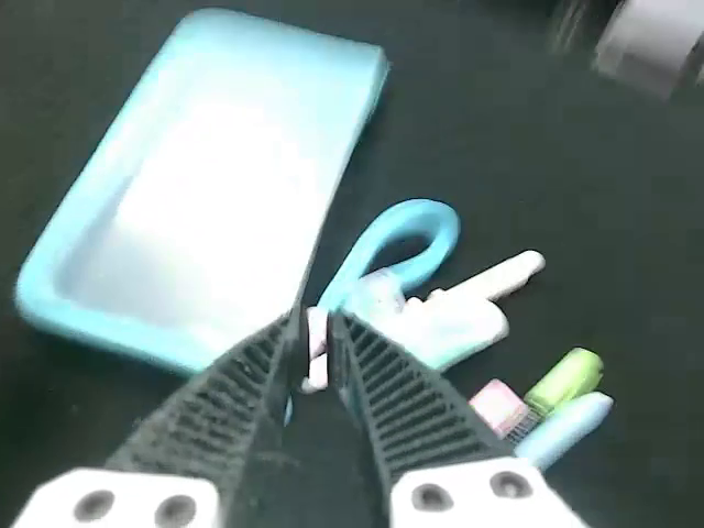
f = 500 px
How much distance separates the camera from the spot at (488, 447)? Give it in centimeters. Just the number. 8.6
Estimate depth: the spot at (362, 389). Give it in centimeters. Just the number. 10.1
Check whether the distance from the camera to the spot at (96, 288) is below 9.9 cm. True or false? false
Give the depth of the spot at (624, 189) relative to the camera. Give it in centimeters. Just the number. 30.9
